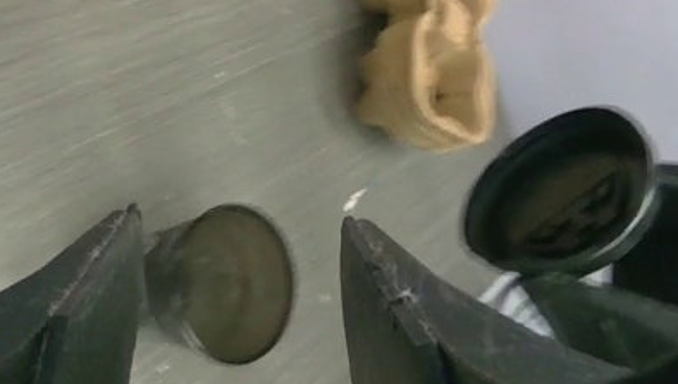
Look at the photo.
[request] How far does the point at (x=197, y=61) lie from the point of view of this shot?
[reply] 52.9 centimeters
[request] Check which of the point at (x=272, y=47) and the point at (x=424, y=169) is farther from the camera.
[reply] the point at (x=424, y=169)
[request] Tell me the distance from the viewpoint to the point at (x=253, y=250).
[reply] 43.8 centimeters
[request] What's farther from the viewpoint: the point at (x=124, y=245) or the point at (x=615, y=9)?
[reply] the point at (x=615, y=9)
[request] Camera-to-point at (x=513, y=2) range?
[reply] 82.7 centimeters
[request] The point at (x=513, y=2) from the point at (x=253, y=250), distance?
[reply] 51.7 centimeters
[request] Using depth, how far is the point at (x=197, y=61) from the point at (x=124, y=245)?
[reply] 42.0 centimeters
